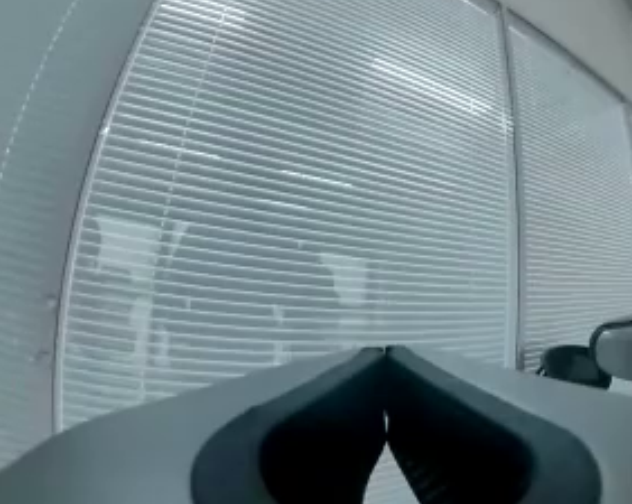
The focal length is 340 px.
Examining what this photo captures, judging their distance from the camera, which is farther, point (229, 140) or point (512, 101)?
point (512, 101)

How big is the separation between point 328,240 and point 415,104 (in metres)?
0.46

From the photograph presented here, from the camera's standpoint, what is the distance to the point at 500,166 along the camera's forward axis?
917 mm

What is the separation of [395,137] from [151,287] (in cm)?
64.4

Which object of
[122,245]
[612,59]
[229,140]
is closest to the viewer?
[122,245]

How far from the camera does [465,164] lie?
872mm

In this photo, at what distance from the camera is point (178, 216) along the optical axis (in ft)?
2.12

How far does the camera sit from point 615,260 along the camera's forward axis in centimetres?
111.7

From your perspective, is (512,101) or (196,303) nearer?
(196,303)

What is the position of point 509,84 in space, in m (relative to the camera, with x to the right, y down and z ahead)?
(0.671, -0.583, 0.954)

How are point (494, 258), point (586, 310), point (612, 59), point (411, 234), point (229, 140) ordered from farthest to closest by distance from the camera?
point (612, 59) → point (586, 310) → point (494, 258) → point (411, 234) → point (229, 140)

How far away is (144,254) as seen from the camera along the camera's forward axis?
0.63m

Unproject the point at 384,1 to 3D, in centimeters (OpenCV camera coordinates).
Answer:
(17.8, -74.3, 81.4)

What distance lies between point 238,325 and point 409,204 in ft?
1.57

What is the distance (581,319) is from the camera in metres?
1.00

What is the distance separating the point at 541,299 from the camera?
924 mm

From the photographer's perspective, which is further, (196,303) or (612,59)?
(612,59)

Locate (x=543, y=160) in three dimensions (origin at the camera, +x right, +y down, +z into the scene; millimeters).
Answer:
(794, -306, 979)

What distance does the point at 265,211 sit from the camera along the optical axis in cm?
69.9

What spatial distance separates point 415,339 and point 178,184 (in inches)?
24.75

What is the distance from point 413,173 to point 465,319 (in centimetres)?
41.6

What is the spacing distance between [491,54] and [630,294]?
1.27 m

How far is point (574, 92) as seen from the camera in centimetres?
110.6
